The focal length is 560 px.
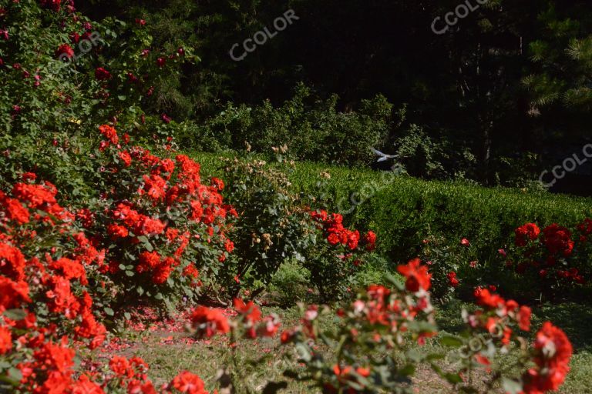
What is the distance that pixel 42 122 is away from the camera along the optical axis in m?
4.25

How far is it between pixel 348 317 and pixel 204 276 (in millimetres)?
3000

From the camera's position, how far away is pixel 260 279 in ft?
17.3

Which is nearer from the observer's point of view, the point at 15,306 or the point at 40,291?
the point at 15,306

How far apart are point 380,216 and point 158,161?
4093 mm

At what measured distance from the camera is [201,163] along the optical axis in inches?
320

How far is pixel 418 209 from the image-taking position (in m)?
8.08

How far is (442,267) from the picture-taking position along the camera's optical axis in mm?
6203

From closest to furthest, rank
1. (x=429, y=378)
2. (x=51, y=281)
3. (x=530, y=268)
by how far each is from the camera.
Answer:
(x=51, y=281) < (x=429, y=378) < (x=530, y=268)

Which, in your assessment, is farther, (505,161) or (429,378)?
(505,161)

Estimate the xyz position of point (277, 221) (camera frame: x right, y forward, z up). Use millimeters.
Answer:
(-161, 5000, -216)

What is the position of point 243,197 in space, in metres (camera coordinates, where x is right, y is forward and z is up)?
(-0.48, 5.21, 0.00)

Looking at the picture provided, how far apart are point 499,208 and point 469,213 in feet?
1.34

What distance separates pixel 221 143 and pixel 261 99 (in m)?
4.14

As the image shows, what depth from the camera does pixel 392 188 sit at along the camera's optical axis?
807 cm

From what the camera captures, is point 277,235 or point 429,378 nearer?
point 429,378

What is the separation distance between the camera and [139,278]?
393 cm

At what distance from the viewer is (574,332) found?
547cm

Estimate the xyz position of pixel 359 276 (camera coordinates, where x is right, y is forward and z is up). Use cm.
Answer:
(70, 614, -87)

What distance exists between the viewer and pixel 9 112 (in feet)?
13.7

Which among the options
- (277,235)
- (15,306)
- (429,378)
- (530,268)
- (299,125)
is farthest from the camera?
(299,125)

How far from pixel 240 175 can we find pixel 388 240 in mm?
3211

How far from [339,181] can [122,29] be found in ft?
11.7
